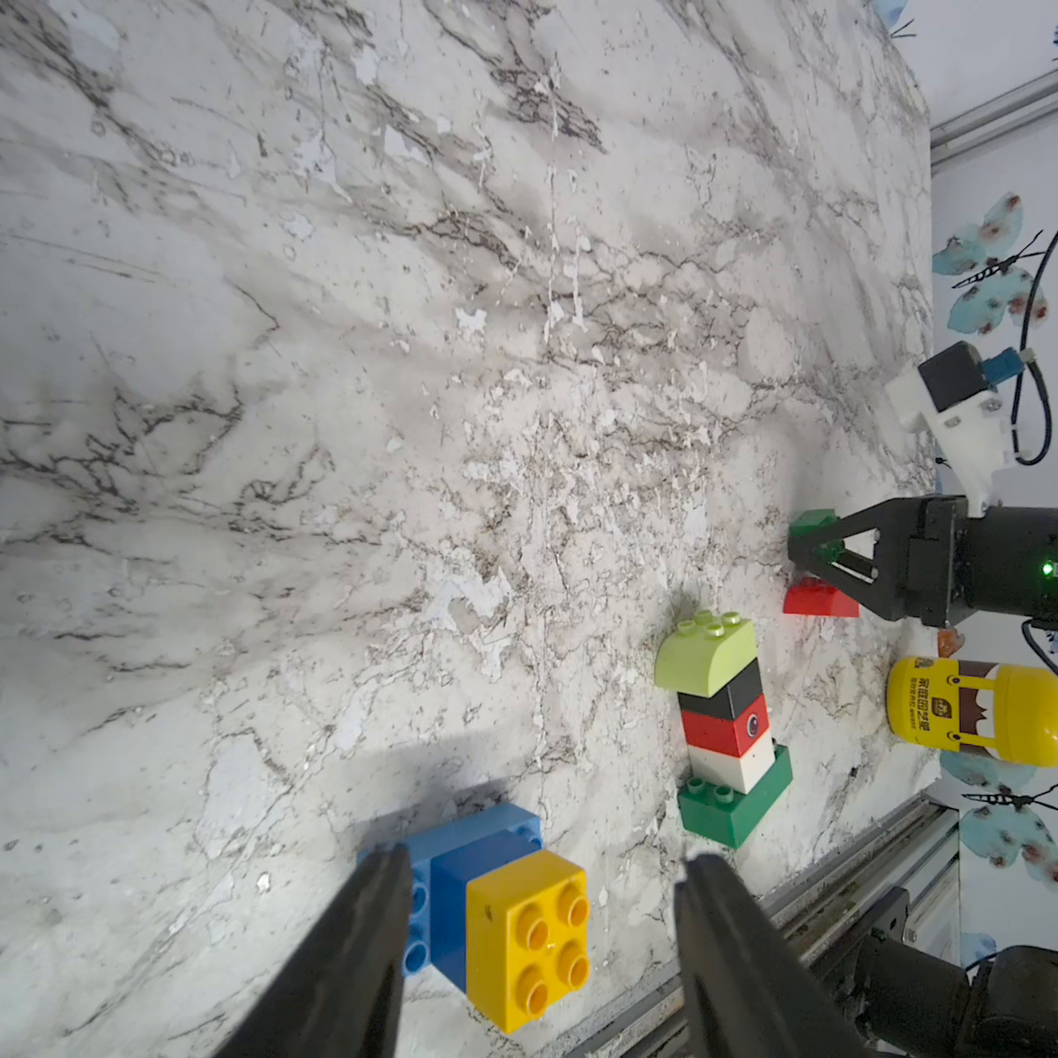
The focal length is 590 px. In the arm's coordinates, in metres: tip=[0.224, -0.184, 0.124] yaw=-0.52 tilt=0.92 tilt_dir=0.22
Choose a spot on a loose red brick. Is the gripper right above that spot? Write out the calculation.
Loose red brick: at (820, 599)
Where the gripper would land: (272, 748)
Gap right in the picture: about 0.335 m
Gap up in the picture: about 0.039 m
Picture right, in the arm's axes = (cos(yaw), sin(yaw)) = (cos(-0.52), sin(-0.52)) = (0.868, -0.497)
Picture up, in the arm's axes = (-sin(yaw), cos(yaw)) = (0.497, 0.868)
Move = gap right * picture right + gap up * picture up = 0.335 * (0.868, -0.497) + 0.039 * (0.497, 0.868) = (0.310, -0.133) m
Goal = tip + move = (0.224, -0.184) + (0.310, -0.133) = (0.534, -0.317) m
Distance to move = sqrt(0.310^2 + (-0.133)^2) = 0.337 m
Lined up (within 0.02 m)? 0.337 >= 0.02, so no
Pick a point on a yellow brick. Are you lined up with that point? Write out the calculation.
Yellow brick: at (526, 933)
Where the gripper would land: (272, 748)
Gap right in the picture: about 0.045 m
Gap up in the picture: about -0.043 m
Picture right, in the arm's axes = (cos(yaw), sin(yaw)) = (cos(-0.52), sin(-0.52)) = (0.868, -0.497)
Picture up, in the arm's axes = (-sin(yaw), cos(yaw)) = (0.497, 0.868)
Move = gap right * picture right + gap up * picture up = 0.045 * (0.868, -0.497) + (-0.043) * (0.497, 0.868) = (0.018, -0.060) m
Goal = tip + move = (0.224, -0.184) + (0.018, -0.060) = (0.242, -0.244) m
Distance to move = sqrt(0.018^2 + (-0.060)^2) = 0.063 m
Lined up (within 0.02 m)? 0.063 >= 0.02, so no
